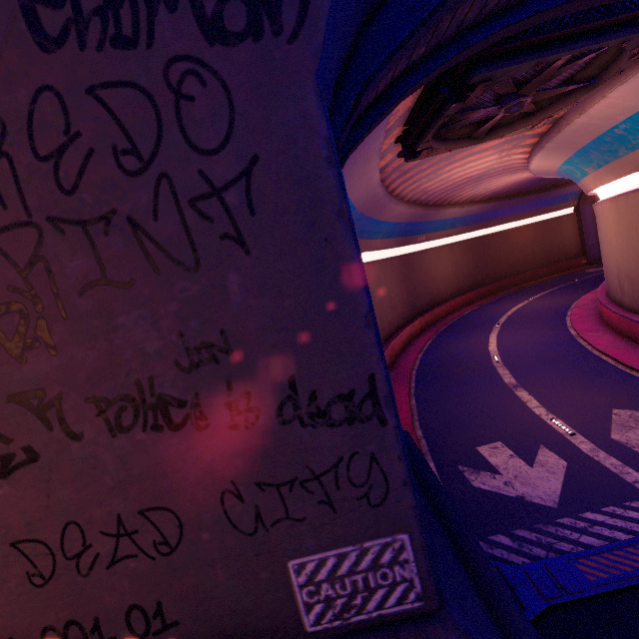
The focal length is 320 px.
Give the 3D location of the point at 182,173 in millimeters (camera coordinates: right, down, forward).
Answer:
(-854, -909, 1986)

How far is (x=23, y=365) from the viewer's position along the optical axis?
2.10m

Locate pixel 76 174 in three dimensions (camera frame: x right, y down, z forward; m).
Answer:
(-1.50, -0.90, 1.97)

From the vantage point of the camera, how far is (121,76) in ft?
6.29

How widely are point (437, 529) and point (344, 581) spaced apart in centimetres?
166

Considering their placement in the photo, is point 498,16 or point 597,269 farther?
point 597,269

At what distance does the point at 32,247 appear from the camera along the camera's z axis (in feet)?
6.62

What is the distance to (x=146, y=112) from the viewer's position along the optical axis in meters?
1.94

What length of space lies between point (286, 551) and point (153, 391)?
4.85 feet

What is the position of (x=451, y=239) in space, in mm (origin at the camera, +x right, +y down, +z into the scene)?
(16058, -9756, 38781)

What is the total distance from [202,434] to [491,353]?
22.1 meters

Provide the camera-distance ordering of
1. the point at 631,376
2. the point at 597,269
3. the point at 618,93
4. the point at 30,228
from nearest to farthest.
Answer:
the point at 30,228
the point at 618,93
the point at 631,376
the point at 597,269

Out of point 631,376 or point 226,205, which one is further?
point 631,376

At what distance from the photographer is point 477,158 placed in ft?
63.0

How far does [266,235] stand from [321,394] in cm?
112

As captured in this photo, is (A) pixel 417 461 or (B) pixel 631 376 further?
(B) pixel 631 376

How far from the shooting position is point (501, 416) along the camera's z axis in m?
13.3

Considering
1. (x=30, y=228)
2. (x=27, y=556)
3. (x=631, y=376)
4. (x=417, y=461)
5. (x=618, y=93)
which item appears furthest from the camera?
(x=631, y=376)

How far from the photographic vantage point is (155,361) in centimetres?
212

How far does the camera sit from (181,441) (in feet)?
7.17

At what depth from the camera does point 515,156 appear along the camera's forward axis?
65.8 ft

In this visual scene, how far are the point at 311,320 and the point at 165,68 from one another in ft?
5.77

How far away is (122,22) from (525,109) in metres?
13.8
